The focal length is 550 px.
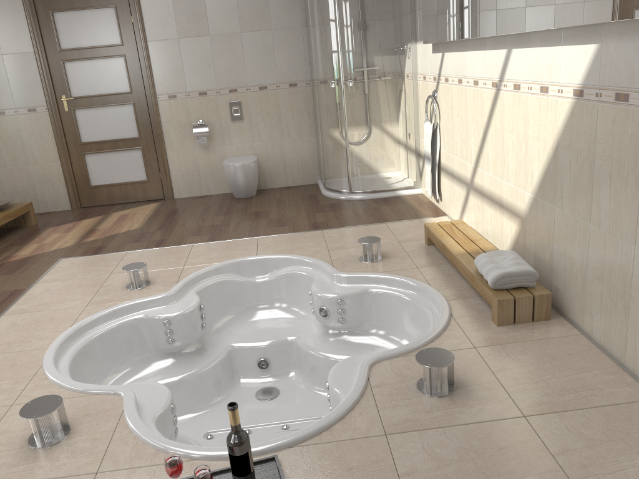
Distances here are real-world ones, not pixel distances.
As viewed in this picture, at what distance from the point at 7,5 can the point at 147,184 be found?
2.05 m

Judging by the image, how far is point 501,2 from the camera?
2771mm

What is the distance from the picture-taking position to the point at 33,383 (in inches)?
98.0

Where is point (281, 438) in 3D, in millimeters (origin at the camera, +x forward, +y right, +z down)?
(1942, -135, 698)

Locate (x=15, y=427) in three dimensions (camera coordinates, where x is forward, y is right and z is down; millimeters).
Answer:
(2178, -1195, 740)

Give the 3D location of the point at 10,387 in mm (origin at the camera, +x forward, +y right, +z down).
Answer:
(2471, -1378, 662)

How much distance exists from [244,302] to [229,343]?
1.20 ft

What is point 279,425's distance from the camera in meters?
3.10

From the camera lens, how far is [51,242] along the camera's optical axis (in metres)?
4.67

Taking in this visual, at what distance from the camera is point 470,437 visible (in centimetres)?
189

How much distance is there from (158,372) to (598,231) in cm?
244

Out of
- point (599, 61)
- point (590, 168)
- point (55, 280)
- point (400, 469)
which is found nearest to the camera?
point (400, 469)

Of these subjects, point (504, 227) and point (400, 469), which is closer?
point (400, 469)

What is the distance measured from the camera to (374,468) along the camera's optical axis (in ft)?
5.86

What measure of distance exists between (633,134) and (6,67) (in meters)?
5.47

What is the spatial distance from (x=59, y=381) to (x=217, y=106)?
3.72 m

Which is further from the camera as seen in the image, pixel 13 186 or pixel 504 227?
pixel 13 186

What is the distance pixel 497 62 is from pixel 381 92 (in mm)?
1814

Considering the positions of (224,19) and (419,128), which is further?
(224,19)

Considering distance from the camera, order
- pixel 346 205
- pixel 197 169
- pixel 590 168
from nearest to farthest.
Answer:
pixel 590 168 < pixel 346 205 < pixel 197 169

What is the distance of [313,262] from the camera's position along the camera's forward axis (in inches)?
142

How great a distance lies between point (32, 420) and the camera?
203 centimetres

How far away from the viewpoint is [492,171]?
3355 millimetres
